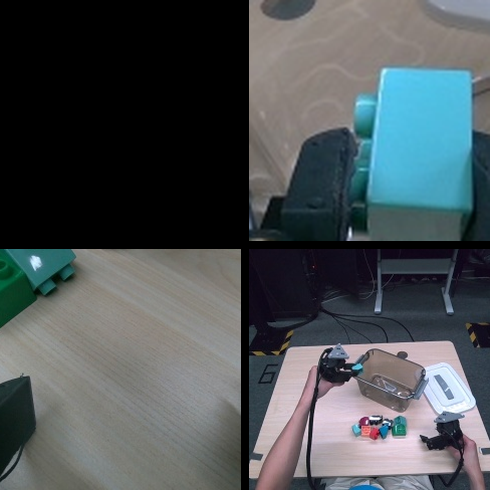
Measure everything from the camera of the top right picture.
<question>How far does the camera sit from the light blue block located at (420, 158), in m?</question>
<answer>The camera is 0.097 m from the light blue block located at (420, 158).</answer>
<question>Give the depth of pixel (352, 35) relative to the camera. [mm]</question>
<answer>I'd estimate 304 mm.</answer>
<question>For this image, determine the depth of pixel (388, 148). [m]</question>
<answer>Around 0.098 m.</answer>
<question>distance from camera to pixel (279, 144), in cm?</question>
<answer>That's 32.4 cm.</answer>
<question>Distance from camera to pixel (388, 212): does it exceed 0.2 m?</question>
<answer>No</answer>
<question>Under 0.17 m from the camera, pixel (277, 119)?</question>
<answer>No</answer>
